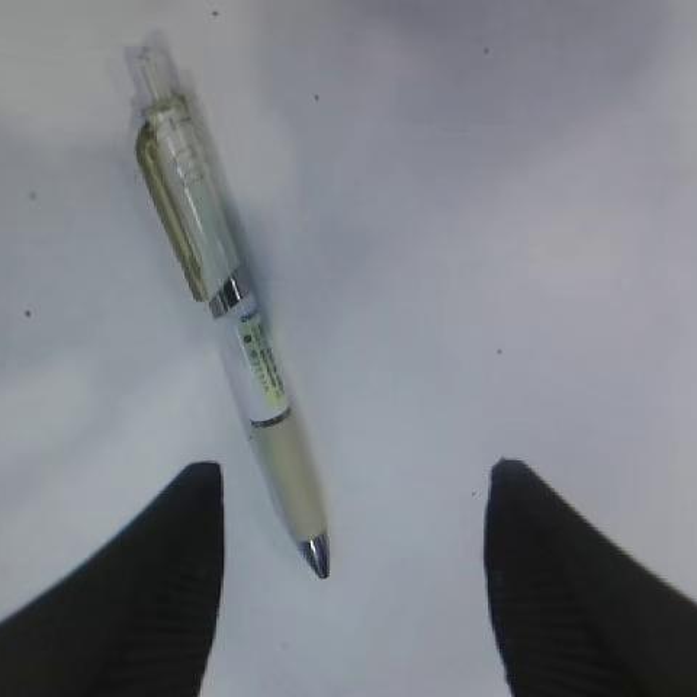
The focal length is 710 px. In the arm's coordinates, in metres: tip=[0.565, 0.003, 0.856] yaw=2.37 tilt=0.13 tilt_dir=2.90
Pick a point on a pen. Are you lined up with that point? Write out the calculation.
Pen: pixel (170, 151)
Going straight down, the gripper lands at: (322, 354)
Gap right in the image ≈ -0.035 m
Gap up in the image ≈ 0.055 m
Image right, in the arm's axes = (cos(yaw), sin(yaw)) = (cos(2.37), sin(2.37)) = (-0.717, 0.697)
Image up, in the arm's axes = (-sin(yaw), cos(yaw)) = (-0.697, -0.717)
Move = gap right · image right + gap up · image up = -0.035 · (-0.717, 0.697) + 0.055 · (-0.697, -0.717) = (-0.013, -0.064) m
Target = tip + move = (0.565, 0.003) + (-0.013, -0.064) = (0.552, -0.061) m
Length of the move = √((-0.013)² + (-0.064)²) = 0.065 m
Lined up (within 0.02 m)? 0.065 ≥ 0.02, so no
